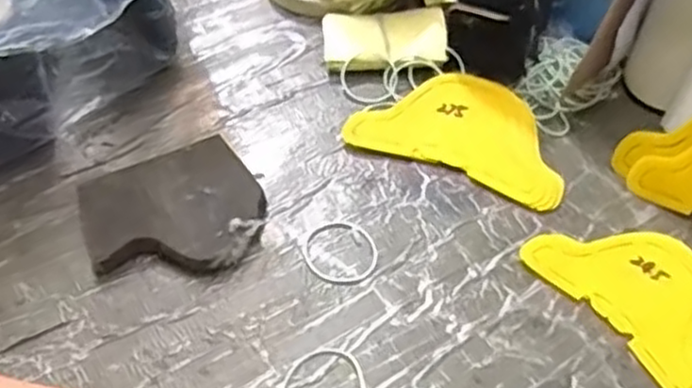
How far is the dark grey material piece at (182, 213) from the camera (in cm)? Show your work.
Opposite edges: (87, 251), (262, 189)
Real span ≈ 11.7 cm
Apparent span = √((262 − 87)² + (251 − 189)²) = 186 px
Focal length ≈ 740 px
Distance = focal length × real span / apparent span = 740 × 11.7 / 186 = 46.5 cm
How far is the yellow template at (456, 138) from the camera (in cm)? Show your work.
Opposite edges: (349, 115), (564, 191)
Real span ≈ 16.3 cm
Apparent span = √((564 − 349)² + (191 − 115)²) = 228 px
Distance = focal length × real span / apparent span = 740 × 16.3 / 228 = 52.9 cm
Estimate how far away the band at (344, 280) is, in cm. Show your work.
Opposite edges: (300, 251), (378, 251)
Real span ≈ 4.9 cm
Apparent span = 378 − 300 = 78 px
Distance = focal length × real span / apparent span = 740 × 4.9 / 78 = 46.5 cm
